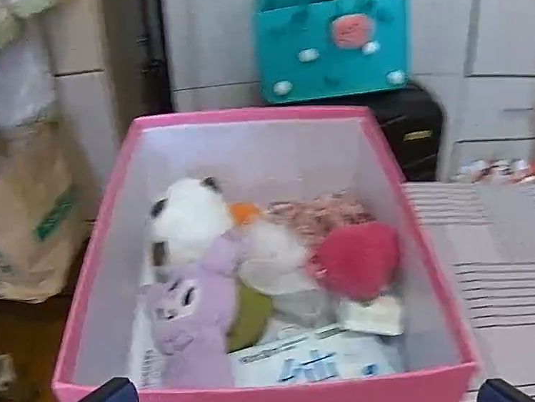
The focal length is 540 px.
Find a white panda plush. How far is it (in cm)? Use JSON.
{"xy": [190, 217], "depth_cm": 39.8}
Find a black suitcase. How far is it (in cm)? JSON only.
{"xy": [412, 120], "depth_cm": 102.2}
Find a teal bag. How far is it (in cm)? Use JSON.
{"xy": [333, 39], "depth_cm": 91.7}
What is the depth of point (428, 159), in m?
1.085
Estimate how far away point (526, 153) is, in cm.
138.5
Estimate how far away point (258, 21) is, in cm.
88.0
